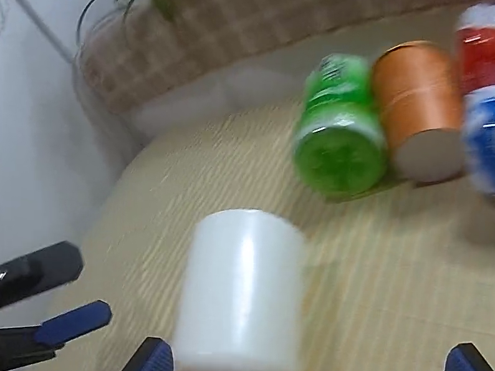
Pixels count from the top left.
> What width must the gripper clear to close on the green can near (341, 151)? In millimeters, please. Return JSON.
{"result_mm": 53}
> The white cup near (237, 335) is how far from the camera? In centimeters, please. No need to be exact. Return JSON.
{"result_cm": 16}
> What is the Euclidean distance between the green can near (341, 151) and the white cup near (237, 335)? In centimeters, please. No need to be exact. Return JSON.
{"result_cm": 13}
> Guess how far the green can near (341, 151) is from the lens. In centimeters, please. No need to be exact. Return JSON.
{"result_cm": 24}
